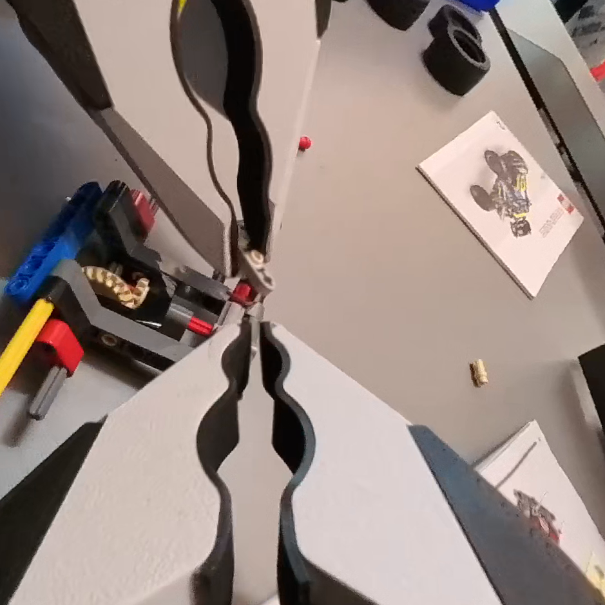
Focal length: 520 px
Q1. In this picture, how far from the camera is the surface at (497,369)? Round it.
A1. Around 27 cm.

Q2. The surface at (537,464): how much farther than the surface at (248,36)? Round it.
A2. Around 9 cm.

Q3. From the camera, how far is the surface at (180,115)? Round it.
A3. Around 13 cm.

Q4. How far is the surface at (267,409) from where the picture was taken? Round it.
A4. Around 18 cm.

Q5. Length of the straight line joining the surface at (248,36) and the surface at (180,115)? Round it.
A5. Around 3 cm.

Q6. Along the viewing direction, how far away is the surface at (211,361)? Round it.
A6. Around 11 cm.

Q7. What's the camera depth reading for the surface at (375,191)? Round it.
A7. Around 29 cm.

